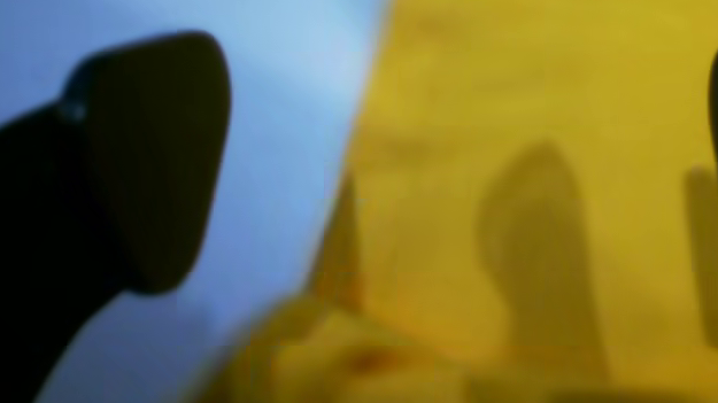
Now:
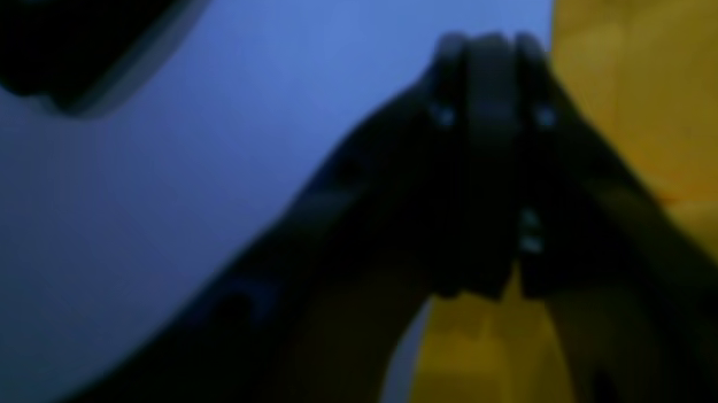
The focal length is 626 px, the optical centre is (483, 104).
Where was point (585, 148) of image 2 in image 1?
on the gripper
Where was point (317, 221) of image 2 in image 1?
on the gripper
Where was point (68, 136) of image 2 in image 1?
out of view
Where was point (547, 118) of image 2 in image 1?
on the gripper
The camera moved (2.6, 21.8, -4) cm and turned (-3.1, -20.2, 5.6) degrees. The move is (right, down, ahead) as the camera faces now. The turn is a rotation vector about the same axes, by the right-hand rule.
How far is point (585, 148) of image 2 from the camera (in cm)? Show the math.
Match in image 1: it moves with the camera, so can't triangulate
Depth ≈ 8.9 cm
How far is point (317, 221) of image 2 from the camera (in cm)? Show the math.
Match in image 1: it moves with the camera, so can't triangulate
Depth ≈ 7.6 cm
